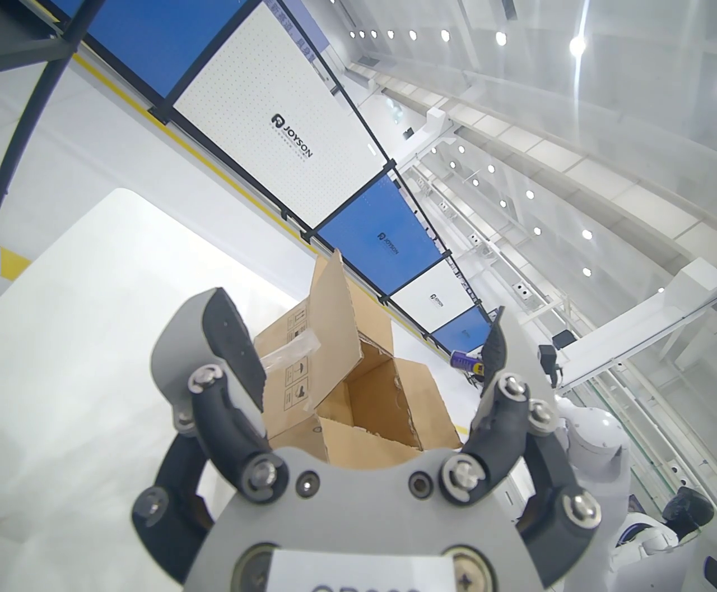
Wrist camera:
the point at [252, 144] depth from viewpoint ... 2.07 m.
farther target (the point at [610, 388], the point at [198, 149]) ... The point at [610, 388].
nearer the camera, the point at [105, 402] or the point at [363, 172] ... The point at [105, 402].
